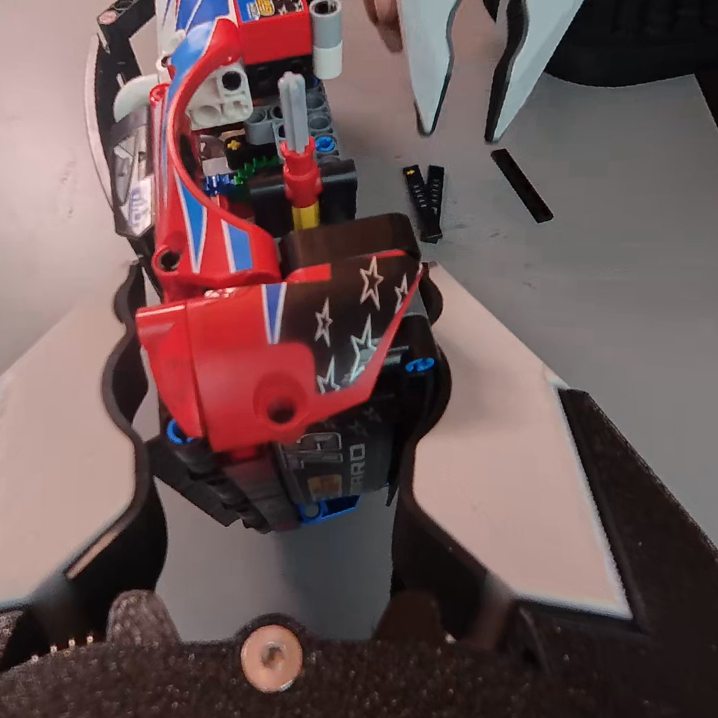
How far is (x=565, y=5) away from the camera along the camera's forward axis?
194 millimetres

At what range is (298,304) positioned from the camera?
0.08m

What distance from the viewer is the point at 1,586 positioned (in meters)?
0.06

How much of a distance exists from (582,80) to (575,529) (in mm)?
320

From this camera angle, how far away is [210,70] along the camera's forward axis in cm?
10.7

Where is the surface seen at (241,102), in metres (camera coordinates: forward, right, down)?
(0.117, -0.029, -0.061)

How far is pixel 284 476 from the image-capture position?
0.11 m

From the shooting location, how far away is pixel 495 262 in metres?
0.25

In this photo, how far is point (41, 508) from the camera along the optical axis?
0.07m

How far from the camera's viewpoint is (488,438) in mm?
87

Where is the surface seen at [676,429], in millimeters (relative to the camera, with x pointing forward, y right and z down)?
(230, 121, 26)

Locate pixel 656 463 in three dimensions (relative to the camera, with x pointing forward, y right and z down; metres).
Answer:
(0.222, 0.110, 0.038)

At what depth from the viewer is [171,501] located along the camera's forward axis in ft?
0.61

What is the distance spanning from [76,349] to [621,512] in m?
0.09
